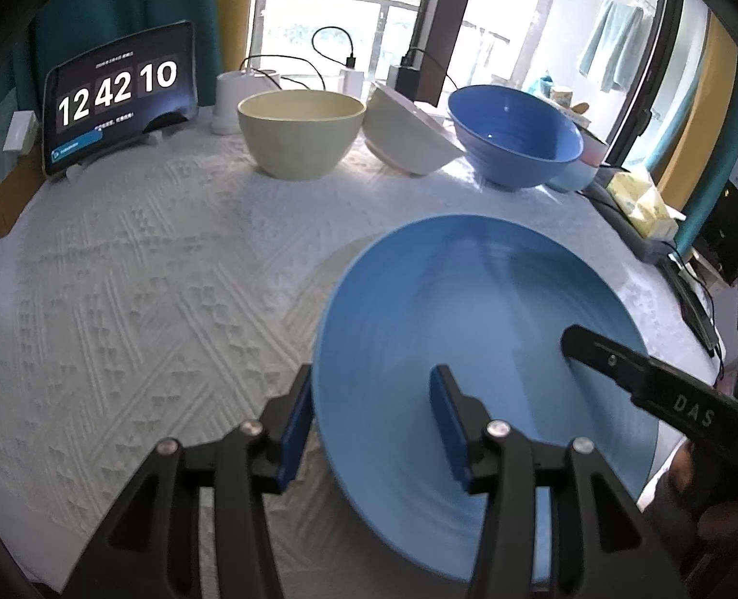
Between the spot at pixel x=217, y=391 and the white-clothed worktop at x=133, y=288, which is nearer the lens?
The spot at pixel x=217, y=391 sits closer.

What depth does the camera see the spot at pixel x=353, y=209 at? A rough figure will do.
Approximately 0.23m.

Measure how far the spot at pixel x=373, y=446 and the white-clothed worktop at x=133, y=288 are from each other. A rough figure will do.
That's roughly 0.17m.

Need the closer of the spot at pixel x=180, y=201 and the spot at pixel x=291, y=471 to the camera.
It looks like the spot at pixel x=291, y=471 is nearer.

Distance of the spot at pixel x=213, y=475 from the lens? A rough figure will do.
The camera is 0.07m from the spot at pixel x=213, y=475.

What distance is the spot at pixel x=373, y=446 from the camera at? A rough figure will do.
It's 0.10m away.

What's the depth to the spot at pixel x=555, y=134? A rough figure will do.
The spot at pixel x=555, y=134 sits about 0.28m away.

